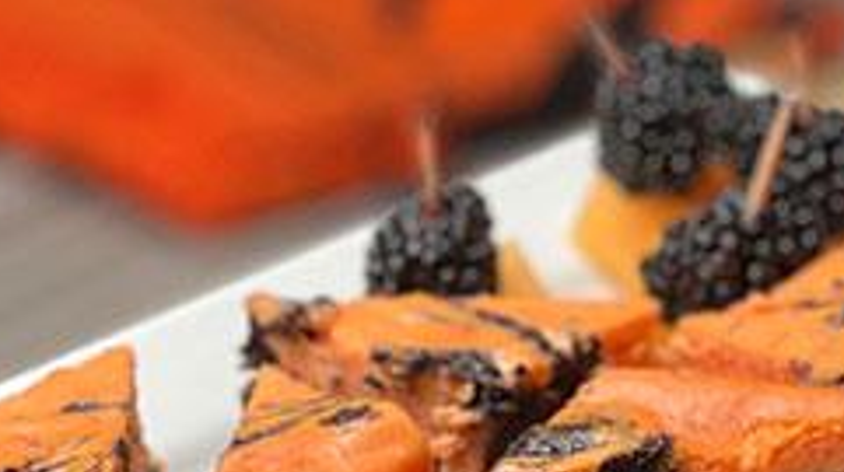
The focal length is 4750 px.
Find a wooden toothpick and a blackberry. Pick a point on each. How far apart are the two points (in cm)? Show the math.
Wooden toothpick: at (768, 159), depth ≈ 64.0 cm
Blackberry: at (817, 162), depth ≈ 64.3 cm
Gap across the image ≈ 0.7 cm
Depth gap = 64.3 - 64.0 = 0.3 cm
Total distance = √(gap across the image² + depth gap²) = √(0.7² + 0.3²) = 0.8 cm
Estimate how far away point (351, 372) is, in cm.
59.8
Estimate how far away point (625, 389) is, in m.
0.585
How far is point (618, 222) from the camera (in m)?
0.663
